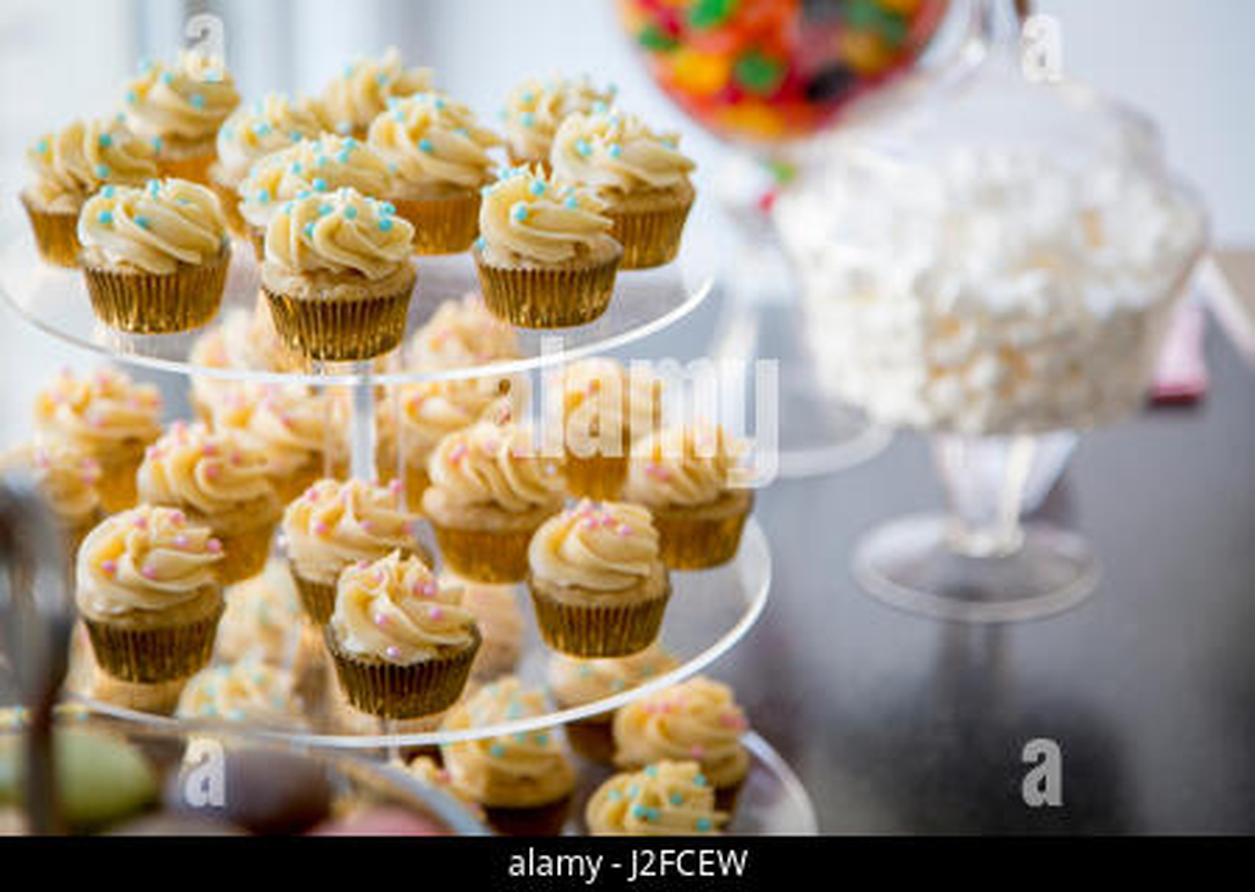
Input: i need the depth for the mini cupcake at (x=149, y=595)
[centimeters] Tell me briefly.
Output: Around 80.9cm.
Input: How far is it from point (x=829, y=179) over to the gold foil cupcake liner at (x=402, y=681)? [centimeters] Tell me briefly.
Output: Straight line: 28.1cm.
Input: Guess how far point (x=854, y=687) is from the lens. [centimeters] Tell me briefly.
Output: Maybe 96.5cm.
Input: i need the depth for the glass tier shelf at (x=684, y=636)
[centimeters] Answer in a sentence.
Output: The glass tier shelf at (x=684, y=636) sits about 84.0cm away.
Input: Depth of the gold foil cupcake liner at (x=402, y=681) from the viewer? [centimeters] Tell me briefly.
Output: 79.4cm or so.
